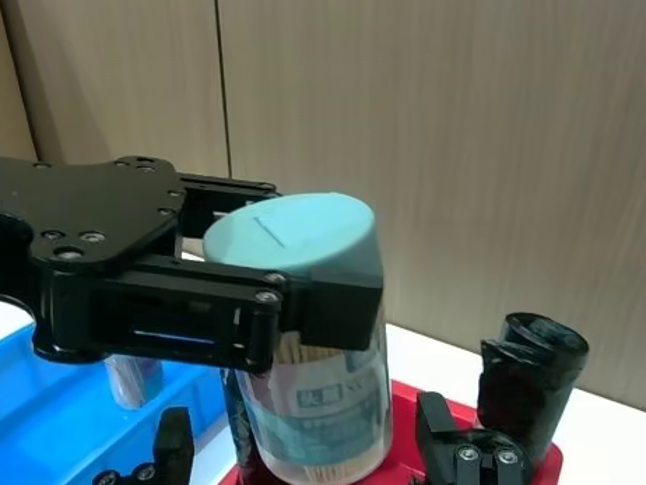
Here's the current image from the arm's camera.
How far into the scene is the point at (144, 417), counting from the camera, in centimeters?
37.9 centimeters.

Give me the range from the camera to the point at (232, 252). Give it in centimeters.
14.2 centimeters.

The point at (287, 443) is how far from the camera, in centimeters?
16.3 centimeters.

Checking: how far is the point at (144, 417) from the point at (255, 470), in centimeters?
12.0 centimeters.

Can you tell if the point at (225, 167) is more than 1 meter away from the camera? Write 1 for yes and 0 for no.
0

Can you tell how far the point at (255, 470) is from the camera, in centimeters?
29.7 centimeters.

